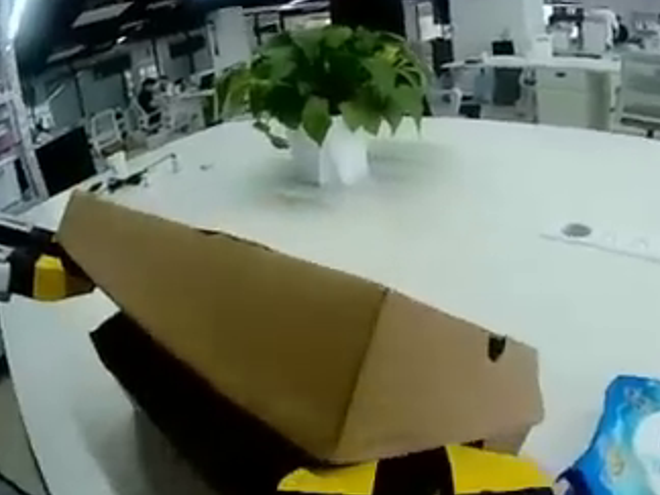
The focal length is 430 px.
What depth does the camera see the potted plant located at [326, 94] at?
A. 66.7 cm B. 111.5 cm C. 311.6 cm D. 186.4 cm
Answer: A
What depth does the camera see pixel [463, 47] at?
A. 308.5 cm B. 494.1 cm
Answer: B
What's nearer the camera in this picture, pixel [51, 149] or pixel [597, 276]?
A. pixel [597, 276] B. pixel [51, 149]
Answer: A
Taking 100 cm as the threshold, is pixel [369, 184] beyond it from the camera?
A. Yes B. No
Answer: B
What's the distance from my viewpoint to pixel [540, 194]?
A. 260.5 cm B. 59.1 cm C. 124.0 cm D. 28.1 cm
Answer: B
